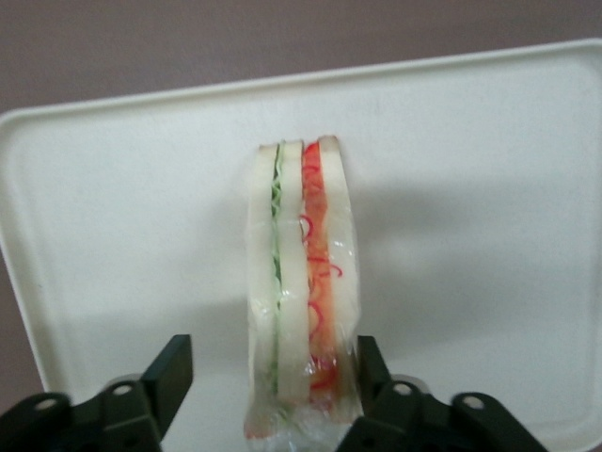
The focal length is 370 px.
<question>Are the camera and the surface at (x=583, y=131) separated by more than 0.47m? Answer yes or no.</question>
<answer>no</answer>
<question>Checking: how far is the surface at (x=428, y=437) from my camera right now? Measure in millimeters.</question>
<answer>Around 102mm.</answer>
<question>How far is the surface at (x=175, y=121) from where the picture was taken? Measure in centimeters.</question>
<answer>Roughly 21.4cm.</answer>
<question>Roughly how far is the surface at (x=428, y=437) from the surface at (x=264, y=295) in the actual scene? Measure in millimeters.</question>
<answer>Somewhere around 76mm.</answer>
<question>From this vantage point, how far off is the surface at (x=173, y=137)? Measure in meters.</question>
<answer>It's 0.216m away.</answer>
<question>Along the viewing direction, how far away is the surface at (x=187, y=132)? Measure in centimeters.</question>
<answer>21.6cm, roughly.</answer>
